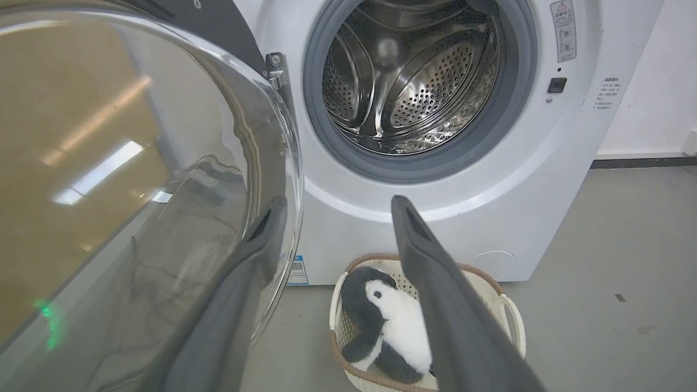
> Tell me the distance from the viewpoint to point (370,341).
46.3 cm
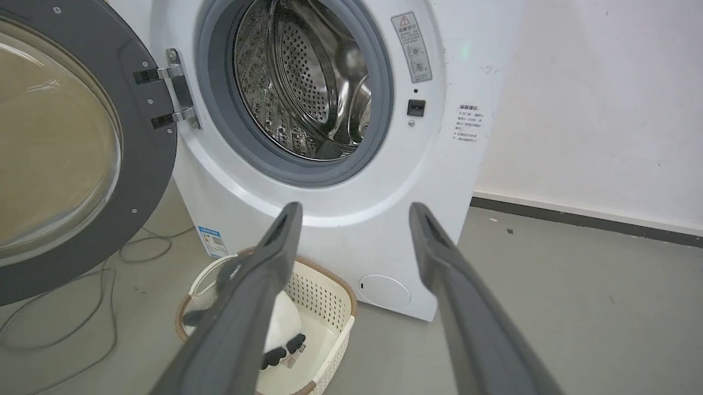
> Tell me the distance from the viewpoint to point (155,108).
44.3 cm
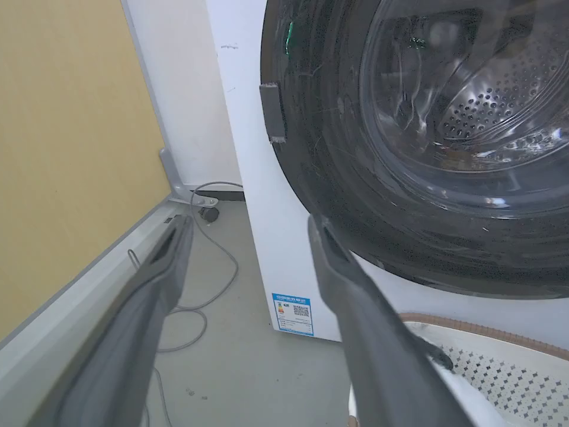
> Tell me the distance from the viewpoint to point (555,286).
34.7 cm
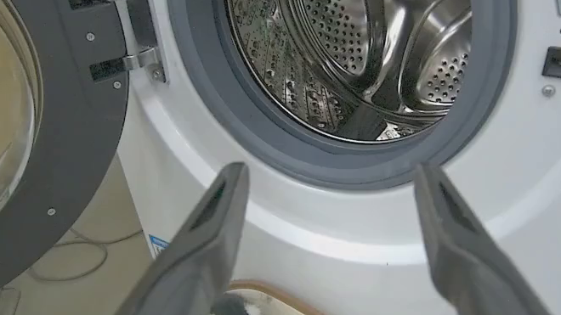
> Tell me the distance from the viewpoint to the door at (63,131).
44.8 cm
